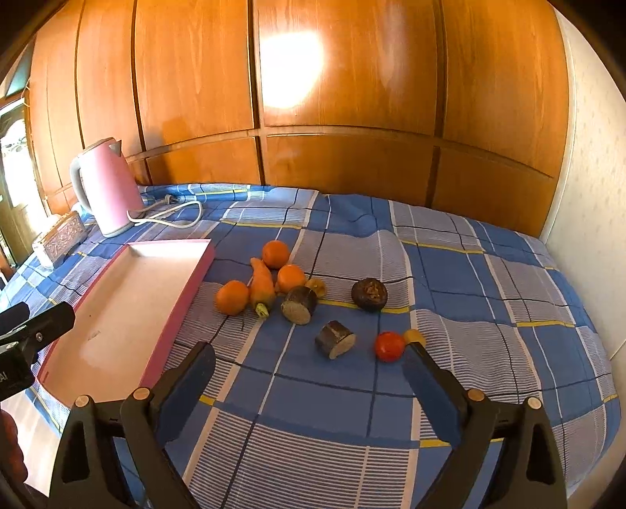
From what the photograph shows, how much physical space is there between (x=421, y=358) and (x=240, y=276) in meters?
0.281

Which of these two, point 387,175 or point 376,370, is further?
point 387,175

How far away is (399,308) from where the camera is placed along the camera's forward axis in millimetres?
273

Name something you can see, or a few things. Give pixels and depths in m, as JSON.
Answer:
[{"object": "red tomato", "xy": [388, 346], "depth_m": 0.213}, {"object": "carrot", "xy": [261, 285], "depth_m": 0.277}, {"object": "dark round fruit", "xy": [369, 294], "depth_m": 0.268}, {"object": "small yellow fruit", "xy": [414, 336], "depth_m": 0.218}, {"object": "shallow pink-rimmed tray", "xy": [195, 270], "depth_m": 0.293}]

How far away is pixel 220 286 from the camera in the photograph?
31.1 centimetres

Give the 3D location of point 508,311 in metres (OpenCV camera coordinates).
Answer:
(0.288, 0.054, 0.253)

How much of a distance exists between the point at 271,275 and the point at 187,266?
0.137 meters

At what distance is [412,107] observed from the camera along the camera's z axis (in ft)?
1.202

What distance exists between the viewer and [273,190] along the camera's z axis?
1.749 feet

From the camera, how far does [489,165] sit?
15.20 inches

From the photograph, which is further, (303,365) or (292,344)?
(292,344)

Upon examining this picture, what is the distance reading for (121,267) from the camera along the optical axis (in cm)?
33.2

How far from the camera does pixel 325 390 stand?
19.8cm

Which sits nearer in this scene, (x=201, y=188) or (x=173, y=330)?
(x=173, y=330)

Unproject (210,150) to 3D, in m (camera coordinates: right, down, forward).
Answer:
(-0.241, -0.305, 0.506)

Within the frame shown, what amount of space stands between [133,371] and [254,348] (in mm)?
145

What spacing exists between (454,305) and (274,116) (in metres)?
0.492

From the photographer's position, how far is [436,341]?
22.2 cm
